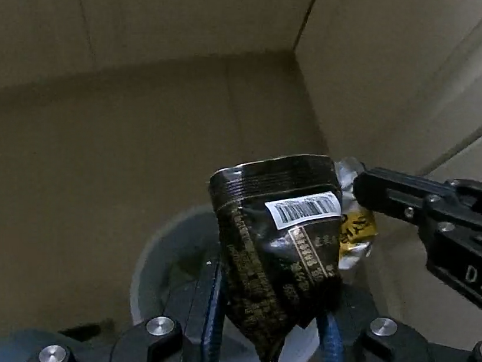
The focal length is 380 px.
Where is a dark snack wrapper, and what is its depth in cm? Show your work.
Pixel: (278, 210)
Endpoints: (270, 160), (294, 325)
Size in pixels = √((294 - 270)² + (325 - 160)²) = 167 px
Real size ≈ 4.6 cm
Distance = focal length · real size / size in pixels = 380 · 4.6 / 167 = 10.5 cm
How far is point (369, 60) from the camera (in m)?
0.65
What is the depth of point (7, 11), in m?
0.52
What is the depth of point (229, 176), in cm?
10.3
